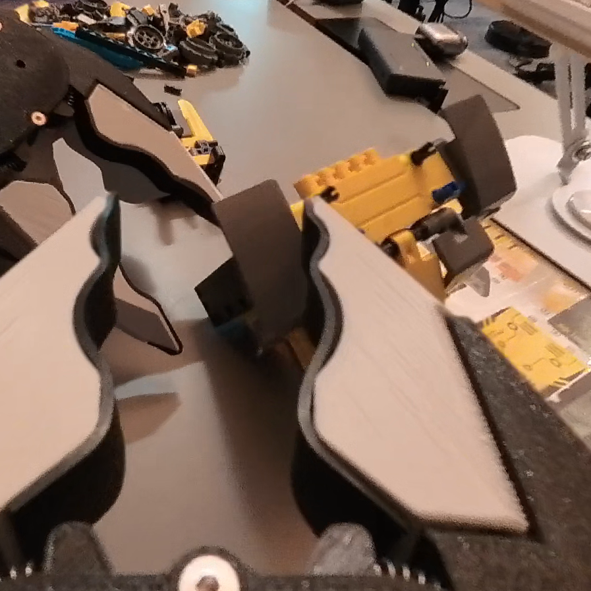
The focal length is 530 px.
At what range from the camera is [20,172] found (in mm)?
201

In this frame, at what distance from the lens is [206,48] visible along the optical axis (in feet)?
1.588

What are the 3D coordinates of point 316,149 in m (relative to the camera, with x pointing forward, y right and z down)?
(0.427, 0.013, -0.120)

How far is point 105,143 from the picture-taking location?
0.743ft

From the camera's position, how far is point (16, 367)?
0.077 meters

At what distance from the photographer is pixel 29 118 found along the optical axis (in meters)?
0.198

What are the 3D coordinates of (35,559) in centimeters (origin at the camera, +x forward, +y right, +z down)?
(6.6, -3.3, 3.3)

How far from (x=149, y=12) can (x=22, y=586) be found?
588 millimetres

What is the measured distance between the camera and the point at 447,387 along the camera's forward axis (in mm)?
85

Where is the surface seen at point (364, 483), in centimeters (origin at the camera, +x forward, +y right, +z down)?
(7.1, 0.8, 2.3)

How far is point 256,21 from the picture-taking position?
608 millimetres

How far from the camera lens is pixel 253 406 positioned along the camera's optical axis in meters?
0.252

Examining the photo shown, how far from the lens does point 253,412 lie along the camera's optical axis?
0.817 feet
